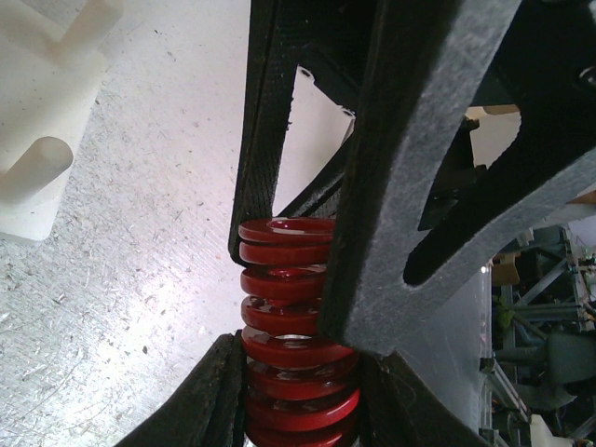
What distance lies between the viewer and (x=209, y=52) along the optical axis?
308 millimetres

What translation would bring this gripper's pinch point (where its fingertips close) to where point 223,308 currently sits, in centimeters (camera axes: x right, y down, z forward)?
(-6.1, 2.7, 17.9)

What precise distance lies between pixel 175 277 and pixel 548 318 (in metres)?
4.605

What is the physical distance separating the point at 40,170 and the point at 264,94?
0.105 meters

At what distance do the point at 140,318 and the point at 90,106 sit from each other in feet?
0.427

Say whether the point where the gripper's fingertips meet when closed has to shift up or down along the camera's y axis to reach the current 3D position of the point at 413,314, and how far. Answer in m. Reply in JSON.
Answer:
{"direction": "up", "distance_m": 0.017}

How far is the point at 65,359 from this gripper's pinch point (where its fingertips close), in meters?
0.162

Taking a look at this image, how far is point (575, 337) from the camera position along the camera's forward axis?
9.365 ft

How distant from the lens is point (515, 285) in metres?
4.395

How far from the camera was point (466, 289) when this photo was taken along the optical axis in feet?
2.450

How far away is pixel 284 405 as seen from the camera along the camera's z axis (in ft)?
0.261

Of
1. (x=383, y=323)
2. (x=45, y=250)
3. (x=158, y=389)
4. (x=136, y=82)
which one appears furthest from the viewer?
(x=136, y=82)

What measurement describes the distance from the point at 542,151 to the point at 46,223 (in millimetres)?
213

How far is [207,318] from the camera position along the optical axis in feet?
0.856

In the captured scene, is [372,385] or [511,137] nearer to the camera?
[372,385]

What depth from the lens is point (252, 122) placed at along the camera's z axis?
93mm

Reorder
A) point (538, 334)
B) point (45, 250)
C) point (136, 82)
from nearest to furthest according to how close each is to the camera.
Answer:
point (45, 250) < point (136, 82) < point (538, 334)

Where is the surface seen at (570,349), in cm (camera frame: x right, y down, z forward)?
(208.6, 95.2, 280.6)

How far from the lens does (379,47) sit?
0.054 m

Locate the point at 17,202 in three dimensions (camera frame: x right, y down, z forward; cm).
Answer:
(-13.2, -1.2, 16.5)

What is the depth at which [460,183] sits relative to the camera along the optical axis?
0.929ft

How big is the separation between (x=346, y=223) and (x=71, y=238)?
0.196m

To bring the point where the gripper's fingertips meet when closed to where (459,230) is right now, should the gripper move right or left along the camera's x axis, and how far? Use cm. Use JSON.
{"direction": "right", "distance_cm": 2.9}

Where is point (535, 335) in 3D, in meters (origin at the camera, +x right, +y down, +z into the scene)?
(2.527, 1.178, 3.926)

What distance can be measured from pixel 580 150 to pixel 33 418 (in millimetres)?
241

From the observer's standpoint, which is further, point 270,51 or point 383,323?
point 270,51

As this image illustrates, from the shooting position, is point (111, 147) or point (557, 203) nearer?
point (557, 203)
